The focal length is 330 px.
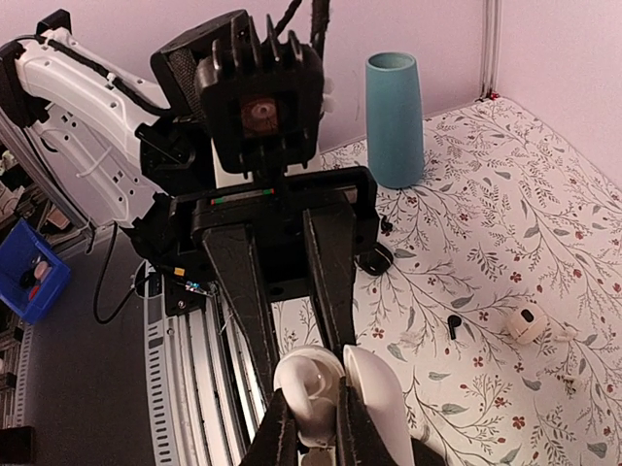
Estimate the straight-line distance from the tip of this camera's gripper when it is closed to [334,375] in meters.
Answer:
0.010

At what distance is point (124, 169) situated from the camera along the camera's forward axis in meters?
0.376

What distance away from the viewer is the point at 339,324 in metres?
0.119

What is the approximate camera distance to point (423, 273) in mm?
439

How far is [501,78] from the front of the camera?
65.4cm

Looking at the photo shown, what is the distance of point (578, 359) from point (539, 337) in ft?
0.214

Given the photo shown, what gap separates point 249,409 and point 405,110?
452mm

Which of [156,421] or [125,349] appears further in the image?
[125,349]

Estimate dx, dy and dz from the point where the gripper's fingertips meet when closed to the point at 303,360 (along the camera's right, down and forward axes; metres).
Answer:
(-0.004, -0.012, 0.004)

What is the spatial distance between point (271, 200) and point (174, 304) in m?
0.412

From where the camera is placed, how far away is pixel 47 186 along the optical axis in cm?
53.6

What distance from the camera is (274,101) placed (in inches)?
3.48

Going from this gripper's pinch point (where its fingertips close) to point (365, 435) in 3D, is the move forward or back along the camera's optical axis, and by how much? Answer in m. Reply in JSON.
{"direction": "back", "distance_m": 0.028}

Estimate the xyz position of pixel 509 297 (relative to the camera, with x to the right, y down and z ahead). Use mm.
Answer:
(264, 89, 384)

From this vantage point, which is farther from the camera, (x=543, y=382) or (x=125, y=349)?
(x=125, y=349)

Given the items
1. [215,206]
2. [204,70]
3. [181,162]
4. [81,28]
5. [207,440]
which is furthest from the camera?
[81,28]

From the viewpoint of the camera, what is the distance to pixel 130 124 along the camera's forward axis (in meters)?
0.227

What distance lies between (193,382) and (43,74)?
411mm

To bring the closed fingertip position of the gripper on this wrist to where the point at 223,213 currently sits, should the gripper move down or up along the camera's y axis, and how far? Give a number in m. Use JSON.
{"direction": "up", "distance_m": 0.060}

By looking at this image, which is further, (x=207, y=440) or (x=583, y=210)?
(x=583, y=210)

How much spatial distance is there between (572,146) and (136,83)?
2.445 ft

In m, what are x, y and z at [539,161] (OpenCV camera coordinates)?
(0.429, -0.131, 0.515)

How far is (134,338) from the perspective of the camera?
18.36 inches

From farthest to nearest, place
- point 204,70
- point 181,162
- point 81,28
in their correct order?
point 81,28 > point 181,162 > point 204,70

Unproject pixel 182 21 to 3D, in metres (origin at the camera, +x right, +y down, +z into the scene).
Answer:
(-0.215, -0.345, 0.443)

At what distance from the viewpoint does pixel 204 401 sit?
38.3 centimetres

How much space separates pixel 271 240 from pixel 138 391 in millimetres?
421
